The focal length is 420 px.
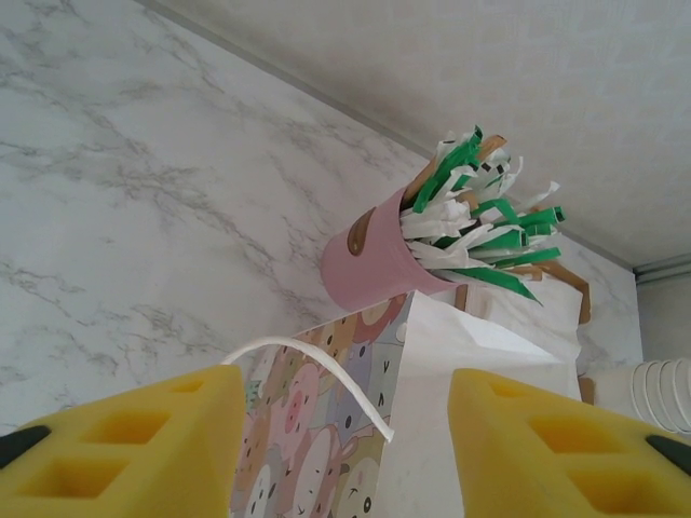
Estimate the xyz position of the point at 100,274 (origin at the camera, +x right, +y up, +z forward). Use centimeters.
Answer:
(-22.1, -1.5, 38.1)

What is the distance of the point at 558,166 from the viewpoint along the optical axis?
63.1cm

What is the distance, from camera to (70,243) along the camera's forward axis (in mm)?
376

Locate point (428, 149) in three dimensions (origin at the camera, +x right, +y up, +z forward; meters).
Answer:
(0.128, 0.165, 0.638)

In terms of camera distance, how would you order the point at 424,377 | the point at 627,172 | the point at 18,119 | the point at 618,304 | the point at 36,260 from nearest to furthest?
the point at 424,377, the point at 36,260, the point at 18,119, the point at 627,172, the point at 618,304

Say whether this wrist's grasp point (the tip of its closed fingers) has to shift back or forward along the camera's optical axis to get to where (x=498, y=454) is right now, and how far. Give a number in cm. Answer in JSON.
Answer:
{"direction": "back", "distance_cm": 2.9}

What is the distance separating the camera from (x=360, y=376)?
21.6cm

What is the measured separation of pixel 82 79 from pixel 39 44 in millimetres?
48

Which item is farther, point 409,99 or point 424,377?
point 409,99

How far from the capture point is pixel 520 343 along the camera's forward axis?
236 millimetres

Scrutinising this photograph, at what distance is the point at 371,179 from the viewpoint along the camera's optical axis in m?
0.57

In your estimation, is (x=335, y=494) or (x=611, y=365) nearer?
(x=335, y=494)

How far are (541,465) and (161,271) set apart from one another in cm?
40.6

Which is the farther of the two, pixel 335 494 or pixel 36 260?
pixel 36 260

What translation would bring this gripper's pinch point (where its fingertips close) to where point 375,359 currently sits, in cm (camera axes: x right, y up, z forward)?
(1.5, -2.1, 11.3)

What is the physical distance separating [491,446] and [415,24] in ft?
1.62

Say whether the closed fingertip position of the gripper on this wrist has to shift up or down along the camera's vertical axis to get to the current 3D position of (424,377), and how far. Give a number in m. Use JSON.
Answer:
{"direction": "down", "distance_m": 0.059}

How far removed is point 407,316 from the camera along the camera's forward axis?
20.0 centimetres

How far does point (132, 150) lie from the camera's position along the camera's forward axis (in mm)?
426

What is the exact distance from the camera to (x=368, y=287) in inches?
16.90

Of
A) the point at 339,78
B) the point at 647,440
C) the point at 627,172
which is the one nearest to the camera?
the point at 647,440

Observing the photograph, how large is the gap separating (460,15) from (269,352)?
400 millimetres

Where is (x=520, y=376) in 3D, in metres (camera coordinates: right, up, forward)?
(0.112, -0.074, 0.263)

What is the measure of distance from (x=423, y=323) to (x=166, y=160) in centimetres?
34.3

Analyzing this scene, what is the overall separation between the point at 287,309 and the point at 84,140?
0.858 ft

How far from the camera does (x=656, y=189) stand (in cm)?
63.5

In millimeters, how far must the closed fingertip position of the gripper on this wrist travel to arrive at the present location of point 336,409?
138
